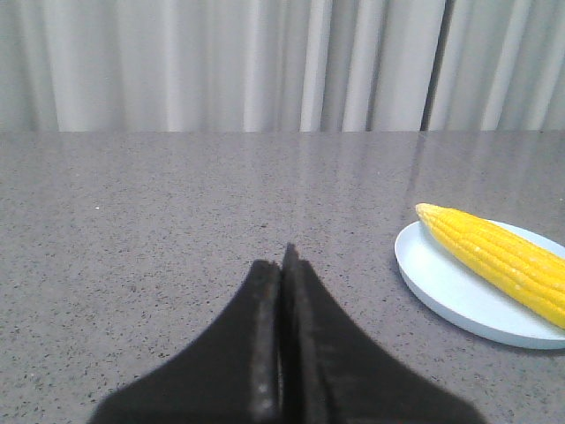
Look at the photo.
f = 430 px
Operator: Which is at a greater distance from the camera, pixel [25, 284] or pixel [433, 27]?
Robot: pixel [433, 27]
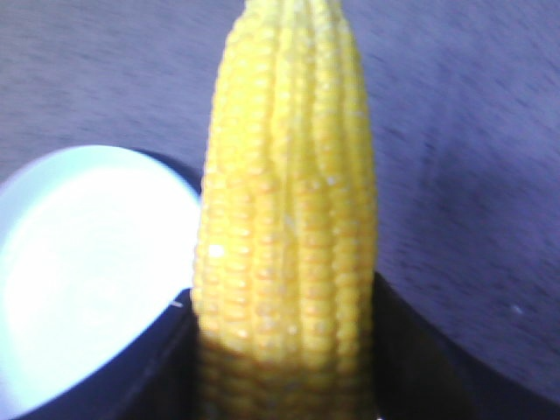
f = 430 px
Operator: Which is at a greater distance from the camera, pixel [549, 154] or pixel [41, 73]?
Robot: pixel [41, 73]
